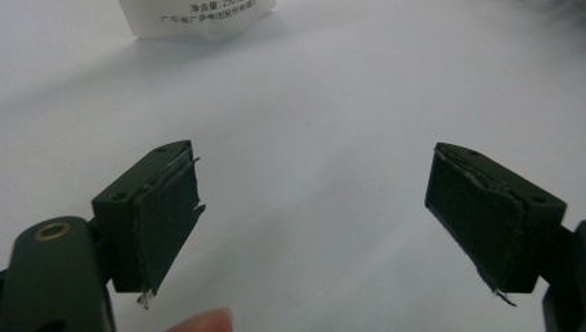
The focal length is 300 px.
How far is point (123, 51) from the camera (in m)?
0.198
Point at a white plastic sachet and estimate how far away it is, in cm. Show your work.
Location: (159, 17)
Edges: (127, 18), (257, 18)
Span in pixels = 257 - 127 = 130 px
True span ~ 8.7 cm
Depth = focal length * true span / span in pixels = 300 * 8.7 / 130 = 20.1 cm
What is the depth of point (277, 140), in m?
0.174
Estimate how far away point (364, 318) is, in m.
0.130
